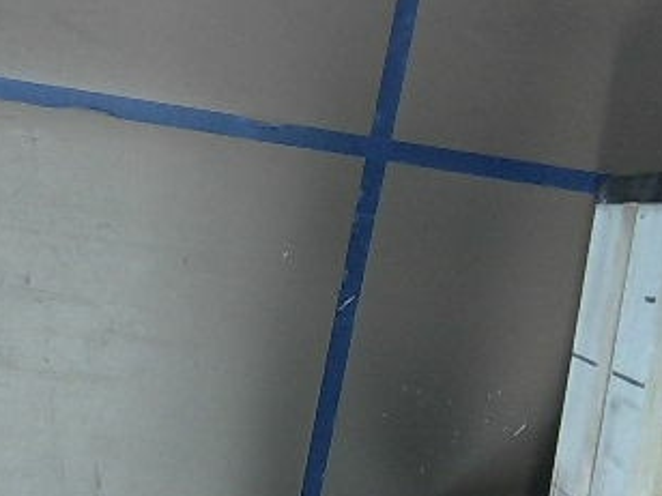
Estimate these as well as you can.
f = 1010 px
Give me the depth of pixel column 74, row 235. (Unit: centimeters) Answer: Looking through the camera, pixel column 74, row 235 is about 45.9 cm away.
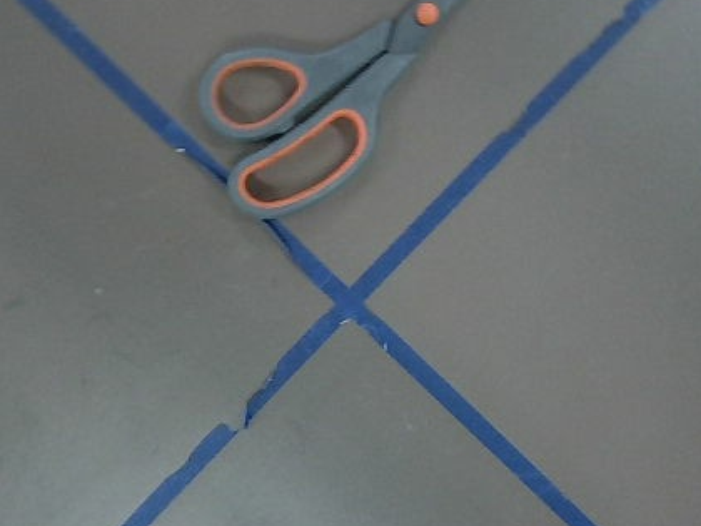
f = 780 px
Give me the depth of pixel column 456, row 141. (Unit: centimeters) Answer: Looking through the camera, pixel column 456, row 141 is about 37.2 cm away.
